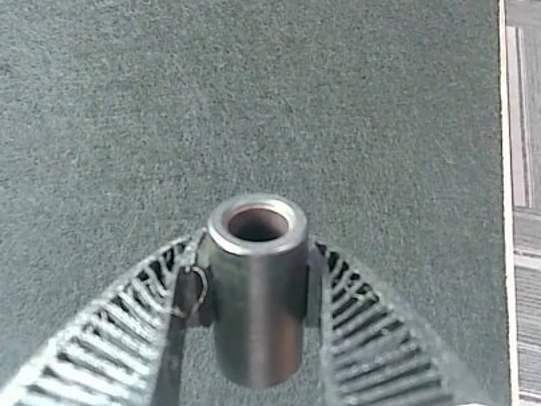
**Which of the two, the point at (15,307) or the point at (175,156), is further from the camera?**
point at (175,156)

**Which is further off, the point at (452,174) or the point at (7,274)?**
point at (452,174)

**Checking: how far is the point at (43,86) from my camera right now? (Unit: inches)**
9.0

